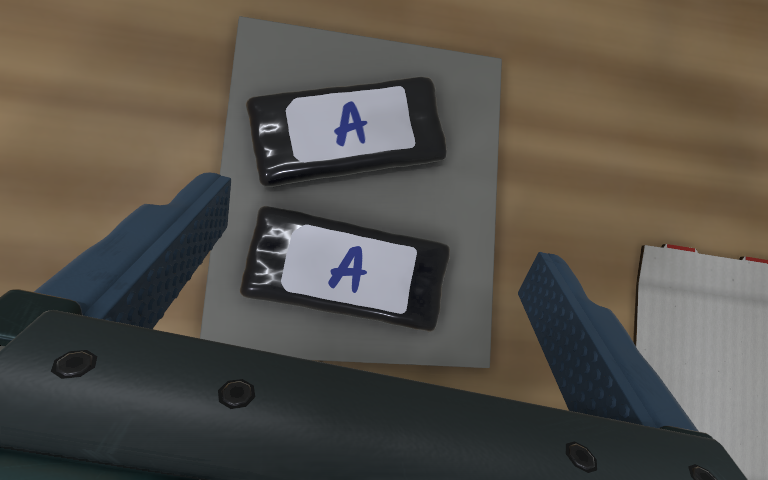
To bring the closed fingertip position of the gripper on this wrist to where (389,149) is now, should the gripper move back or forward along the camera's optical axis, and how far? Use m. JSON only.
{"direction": "forward", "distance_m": 0.075}

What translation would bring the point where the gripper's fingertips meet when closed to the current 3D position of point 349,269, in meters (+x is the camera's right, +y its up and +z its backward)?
(-0.018, -0.016, -0.065)

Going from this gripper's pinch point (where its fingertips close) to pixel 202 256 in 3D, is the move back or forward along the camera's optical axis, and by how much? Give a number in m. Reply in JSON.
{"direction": "back", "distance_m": 0.025}

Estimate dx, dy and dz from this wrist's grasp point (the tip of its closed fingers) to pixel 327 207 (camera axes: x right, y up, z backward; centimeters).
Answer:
(-3.2, 1.8, -8.4)

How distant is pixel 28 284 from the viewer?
217 millimetres

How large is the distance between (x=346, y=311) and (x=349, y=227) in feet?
0.143

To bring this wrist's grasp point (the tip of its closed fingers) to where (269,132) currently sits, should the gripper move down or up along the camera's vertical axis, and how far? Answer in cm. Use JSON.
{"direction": "up", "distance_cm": 5.6}

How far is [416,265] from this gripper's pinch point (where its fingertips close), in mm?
75

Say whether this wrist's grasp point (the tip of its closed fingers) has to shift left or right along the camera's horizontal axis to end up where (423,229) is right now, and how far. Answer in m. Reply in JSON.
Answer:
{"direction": "right", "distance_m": 0.023}

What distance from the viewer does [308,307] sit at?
218 millimetres

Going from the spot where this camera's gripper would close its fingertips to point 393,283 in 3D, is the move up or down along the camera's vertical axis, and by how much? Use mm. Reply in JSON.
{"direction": "down", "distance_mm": 23}

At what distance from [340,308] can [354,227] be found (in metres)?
0.043

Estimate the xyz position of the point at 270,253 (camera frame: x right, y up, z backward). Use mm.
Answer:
(-58, -7, -214)

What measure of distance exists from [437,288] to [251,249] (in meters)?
0.099

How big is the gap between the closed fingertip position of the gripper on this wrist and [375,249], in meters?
0.069

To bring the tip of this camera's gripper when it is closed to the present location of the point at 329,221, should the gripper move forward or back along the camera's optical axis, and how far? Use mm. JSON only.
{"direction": "forward", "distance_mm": 68}

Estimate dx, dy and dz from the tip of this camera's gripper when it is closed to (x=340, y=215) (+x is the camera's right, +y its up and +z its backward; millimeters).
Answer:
(-25, 13, -84)

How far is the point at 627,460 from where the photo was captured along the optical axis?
0.064m

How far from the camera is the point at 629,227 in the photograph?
276 mm

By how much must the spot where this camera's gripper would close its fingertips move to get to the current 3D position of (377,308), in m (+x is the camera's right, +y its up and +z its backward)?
(-0.004, -0.036, -0.065)
